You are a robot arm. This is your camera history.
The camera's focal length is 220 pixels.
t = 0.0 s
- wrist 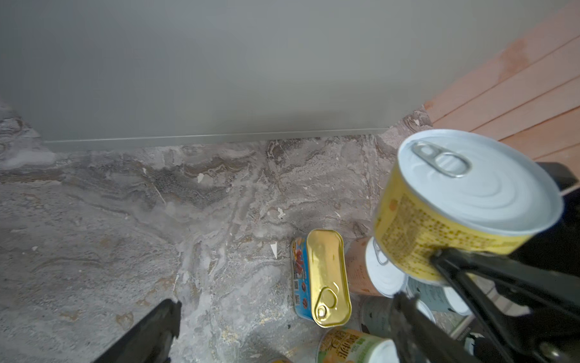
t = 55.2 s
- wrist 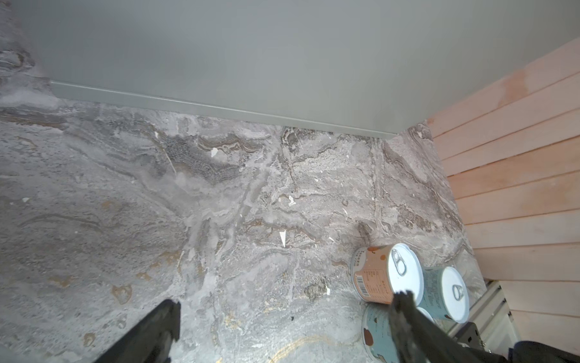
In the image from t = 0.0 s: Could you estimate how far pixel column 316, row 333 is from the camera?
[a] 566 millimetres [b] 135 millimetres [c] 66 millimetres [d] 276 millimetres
d
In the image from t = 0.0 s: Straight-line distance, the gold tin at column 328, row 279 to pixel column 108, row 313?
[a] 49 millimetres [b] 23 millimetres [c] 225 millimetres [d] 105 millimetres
c
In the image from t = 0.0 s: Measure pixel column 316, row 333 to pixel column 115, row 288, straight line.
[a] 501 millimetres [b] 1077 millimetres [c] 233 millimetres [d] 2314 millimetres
c
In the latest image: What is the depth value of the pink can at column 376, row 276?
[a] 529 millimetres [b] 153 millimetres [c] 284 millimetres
c
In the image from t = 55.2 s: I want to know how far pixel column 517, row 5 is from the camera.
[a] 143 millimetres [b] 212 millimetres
b
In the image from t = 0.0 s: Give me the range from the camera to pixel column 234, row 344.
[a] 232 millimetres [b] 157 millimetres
a
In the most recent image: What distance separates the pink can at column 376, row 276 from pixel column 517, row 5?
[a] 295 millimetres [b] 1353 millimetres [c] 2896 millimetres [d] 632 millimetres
a
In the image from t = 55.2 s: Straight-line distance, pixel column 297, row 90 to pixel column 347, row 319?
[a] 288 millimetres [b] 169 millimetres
a
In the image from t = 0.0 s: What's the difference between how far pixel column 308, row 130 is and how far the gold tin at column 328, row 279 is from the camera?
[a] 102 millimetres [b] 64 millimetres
a
